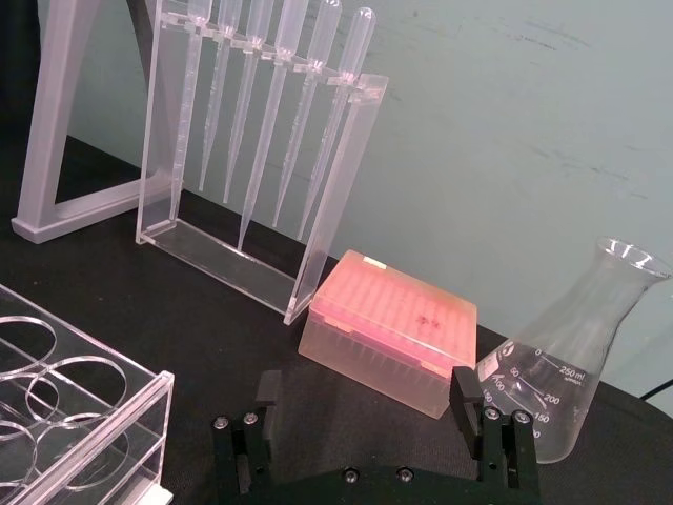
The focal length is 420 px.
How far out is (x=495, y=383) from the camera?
277 mm

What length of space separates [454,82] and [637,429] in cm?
46.9

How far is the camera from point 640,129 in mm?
543

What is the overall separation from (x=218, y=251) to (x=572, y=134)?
50.2 cm

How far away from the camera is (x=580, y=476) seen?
290 millimetres

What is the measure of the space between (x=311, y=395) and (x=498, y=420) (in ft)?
0.518

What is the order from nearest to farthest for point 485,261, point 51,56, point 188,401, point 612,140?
point 188,401 < point 51,56 < point 612,140 < point 485,261

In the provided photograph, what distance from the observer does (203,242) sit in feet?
1.223

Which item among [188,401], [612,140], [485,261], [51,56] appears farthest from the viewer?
[485,261]

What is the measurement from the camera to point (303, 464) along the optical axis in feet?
0.761

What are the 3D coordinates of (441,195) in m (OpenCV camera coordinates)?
(0.168, -0.092, 0.659)

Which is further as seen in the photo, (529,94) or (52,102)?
(529,94)

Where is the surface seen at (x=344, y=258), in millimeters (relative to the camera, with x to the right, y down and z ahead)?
(7, 4, 331)

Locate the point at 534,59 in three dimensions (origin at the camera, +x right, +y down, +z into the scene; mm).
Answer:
(266, -259, 547)

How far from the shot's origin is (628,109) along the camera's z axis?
0.538m

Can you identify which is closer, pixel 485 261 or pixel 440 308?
pixel 440 308

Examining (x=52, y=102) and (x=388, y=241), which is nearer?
(x=52, y=102)

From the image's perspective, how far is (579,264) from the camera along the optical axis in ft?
2.087

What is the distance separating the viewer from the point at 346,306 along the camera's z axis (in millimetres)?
280

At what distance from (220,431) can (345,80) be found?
8.30 inches

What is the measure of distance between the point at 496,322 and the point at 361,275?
19.26 inches

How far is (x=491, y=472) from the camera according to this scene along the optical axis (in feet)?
0.394

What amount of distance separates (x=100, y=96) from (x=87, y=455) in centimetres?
83.6
